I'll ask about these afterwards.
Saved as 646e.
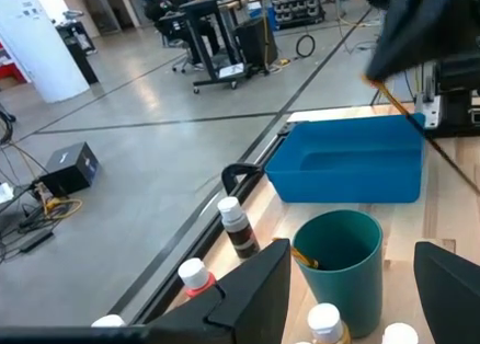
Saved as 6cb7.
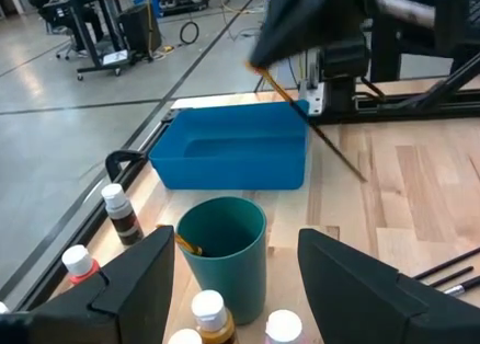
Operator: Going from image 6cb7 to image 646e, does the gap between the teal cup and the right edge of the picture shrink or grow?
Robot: Shrink
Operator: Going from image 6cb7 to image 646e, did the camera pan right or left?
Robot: Left
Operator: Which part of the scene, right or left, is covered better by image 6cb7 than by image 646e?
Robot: Right
